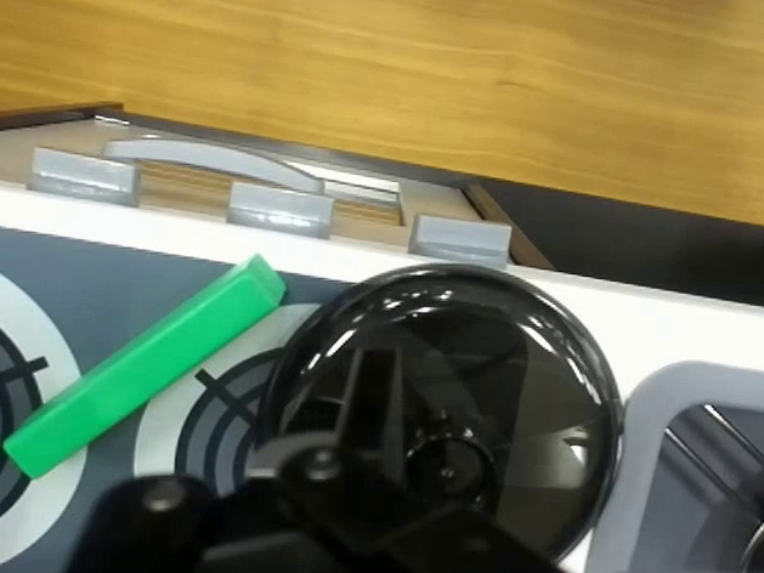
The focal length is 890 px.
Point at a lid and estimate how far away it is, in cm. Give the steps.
Location: (510, 401)
Endpoints: (303, 325), (618, 450)
Size in the image = √((618 - 303)² + (450 - 325)²) = 339 px
Actual size ≈ 11.3 cm
Distance from the camera = focal length · actual size / size in the image = 890 · 11.3 / 339 = 29.7 cm
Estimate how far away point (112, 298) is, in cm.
28.4
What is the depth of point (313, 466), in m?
0.11
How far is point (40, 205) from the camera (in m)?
0.28
